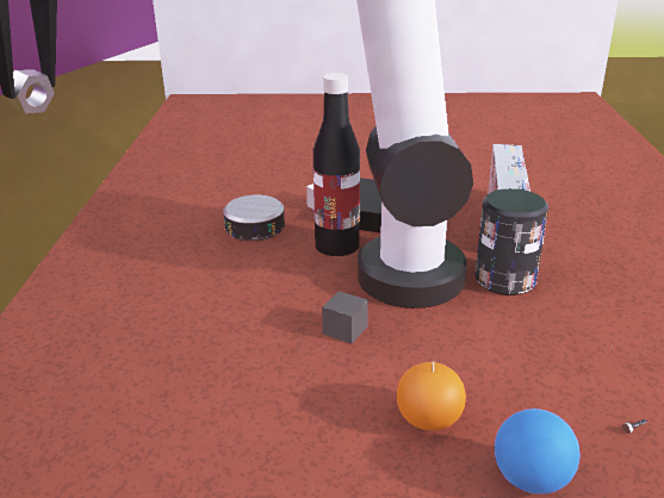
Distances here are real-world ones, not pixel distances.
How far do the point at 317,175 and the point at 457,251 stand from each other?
0.20 metres

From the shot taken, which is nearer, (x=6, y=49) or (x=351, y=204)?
(x=6, y=49)

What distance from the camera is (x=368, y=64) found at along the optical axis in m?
0.71

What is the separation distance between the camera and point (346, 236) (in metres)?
0.90

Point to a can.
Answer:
(510, 241)

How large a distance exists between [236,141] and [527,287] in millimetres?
674

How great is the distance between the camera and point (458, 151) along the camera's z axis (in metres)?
0.72

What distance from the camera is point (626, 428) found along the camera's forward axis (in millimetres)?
626

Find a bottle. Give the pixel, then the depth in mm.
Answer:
(336,174), 857 mm

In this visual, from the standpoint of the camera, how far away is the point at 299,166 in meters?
1.19

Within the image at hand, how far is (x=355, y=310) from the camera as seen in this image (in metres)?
0.74

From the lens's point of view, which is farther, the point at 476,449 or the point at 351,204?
the point at 351,204

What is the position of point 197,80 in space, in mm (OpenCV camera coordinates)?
(-302, -378, 1548)

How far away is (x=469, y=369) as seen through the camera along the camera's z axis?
0.71 meters

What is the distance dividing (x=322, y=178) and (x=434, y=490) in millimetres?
422

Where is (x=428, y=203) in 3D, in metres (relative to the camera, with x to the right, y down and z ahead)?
(0.104, -0.050, 0.749)

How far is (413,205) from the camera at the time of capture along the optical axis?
0.75 metres

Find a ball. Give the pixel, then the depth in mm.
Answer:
[537, 452], 535 mm

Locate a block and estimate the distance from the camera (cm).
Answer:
(345, 317), 73.5 cm

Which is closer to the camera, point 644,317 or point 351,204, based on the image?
point 644,317

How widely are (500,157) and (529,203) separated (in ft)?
0.66
